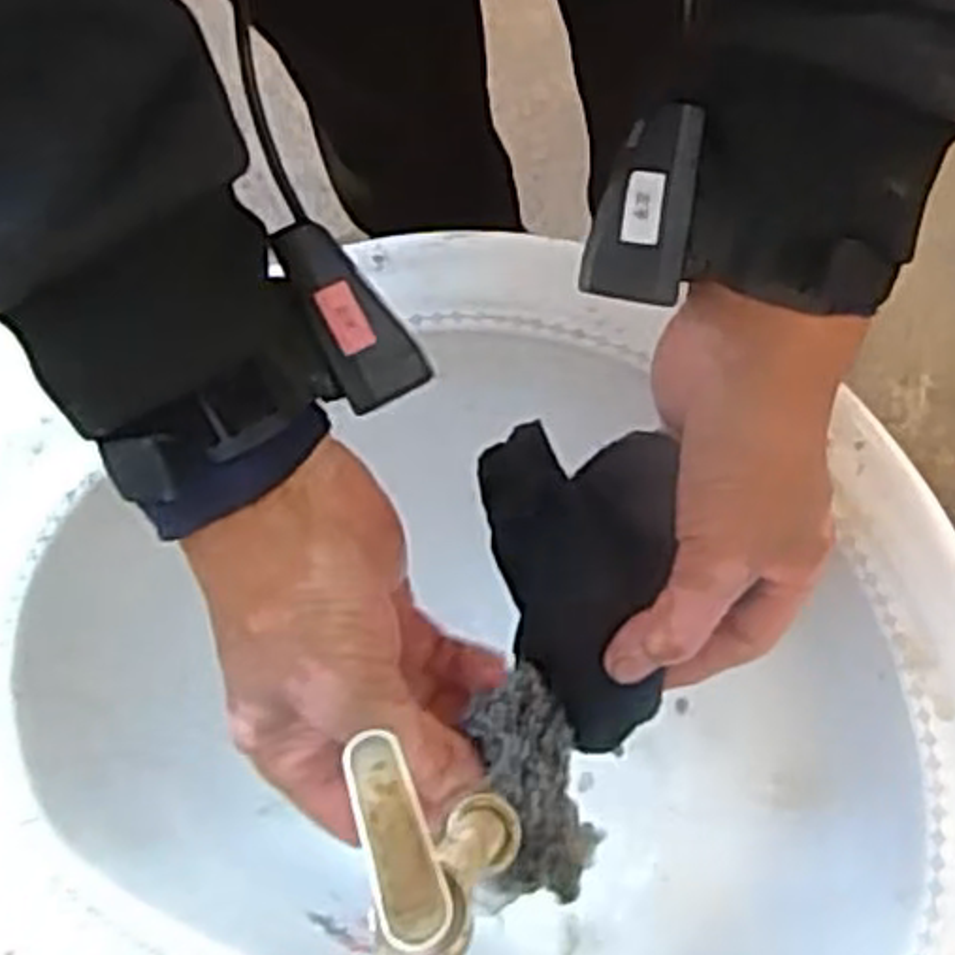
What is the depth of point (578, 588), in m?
0.463
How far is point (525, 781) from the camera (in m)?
0.407
